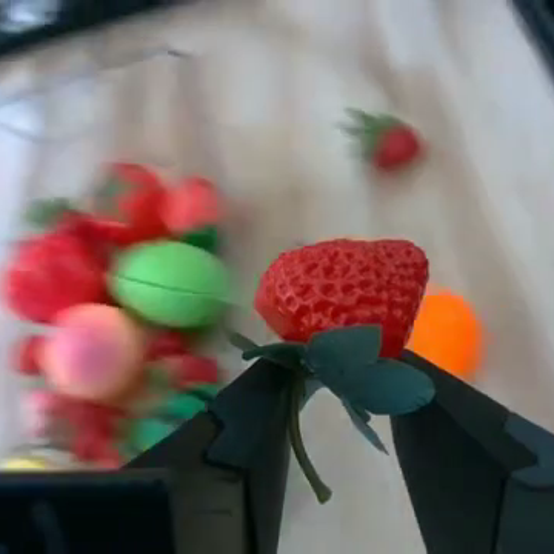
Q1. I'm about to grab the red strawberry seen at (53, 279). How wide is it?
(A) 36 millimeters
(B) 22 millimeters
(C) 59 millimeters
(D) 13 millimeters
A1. (C) 59 millimeters

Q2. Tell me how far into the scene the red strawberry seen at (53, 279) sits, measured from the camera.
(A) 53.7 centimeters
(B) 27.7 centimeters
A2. (B) 27.7 centimeters

